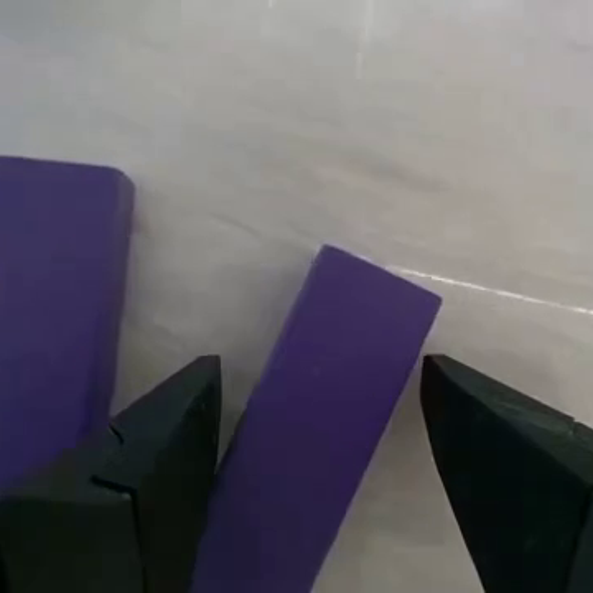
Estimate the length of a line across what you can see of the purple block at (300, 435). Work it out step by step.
Actual span: about 2.4 cm
Opposite edges: (246, 411), (366, 466)
Span in pixels = sqrt((366 - 246)^2 + (466 - 411)^2) = 132 px
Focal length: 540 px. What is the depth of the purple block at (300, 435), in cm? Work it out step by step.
Distance from the camera = focal length * actual span / span in pixels = 540 * 2.4 / 132 = 9.8 cm
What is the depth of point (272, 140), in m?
0.115
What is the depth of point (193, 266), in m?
0.114
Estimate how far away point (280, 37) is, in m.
0.116
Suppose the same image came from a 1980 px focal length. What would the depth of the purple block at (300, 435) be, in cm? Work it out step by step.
Distance from the camera = focal length * actual span / span in pixels = 1980 * 2.4 / 132 = 36.0 cm
